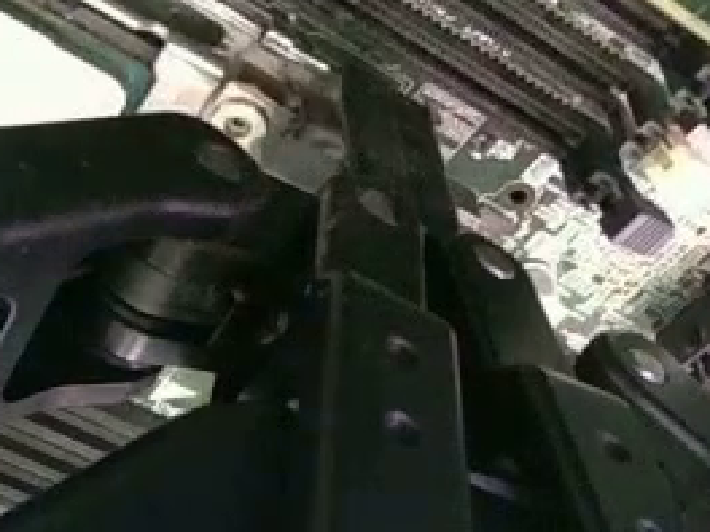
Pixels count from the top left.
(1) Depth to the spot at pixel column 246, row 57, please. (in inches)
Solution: 5.9 in
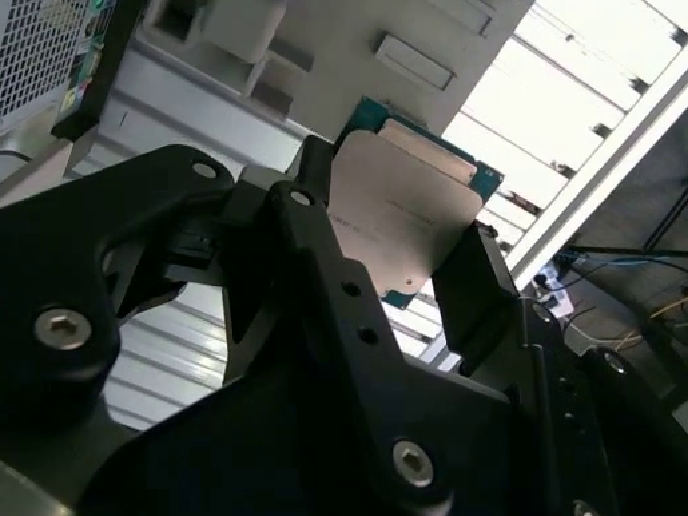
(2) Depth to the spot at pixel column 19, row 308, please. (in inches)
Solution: 2.5 in
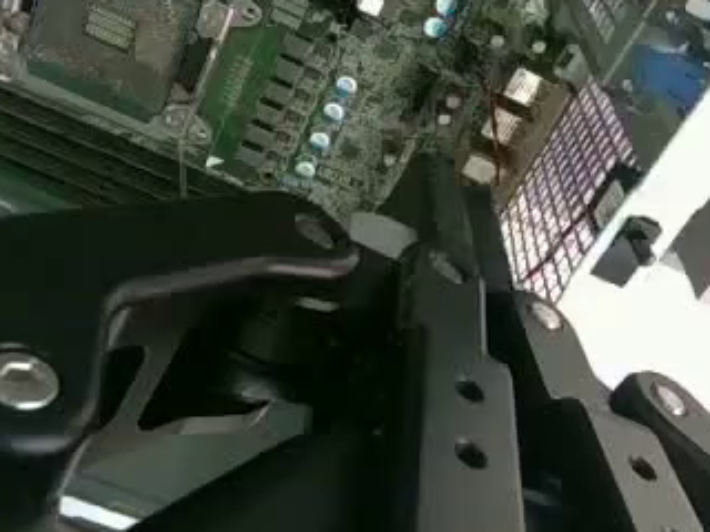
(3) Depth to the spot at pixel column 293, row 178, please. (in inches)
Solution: 14.8 in
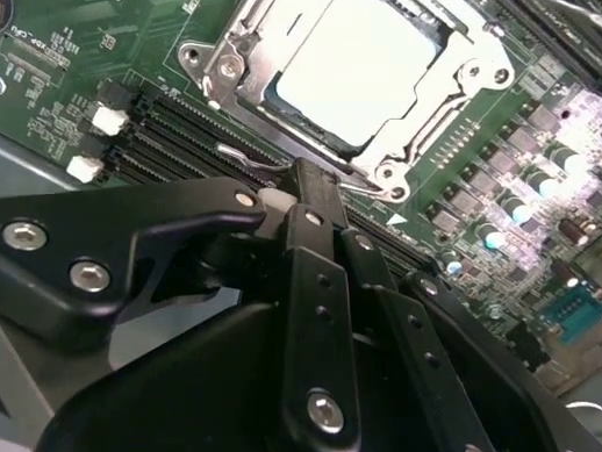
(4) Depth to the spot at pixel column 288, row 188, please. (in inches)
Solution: 5.8 in
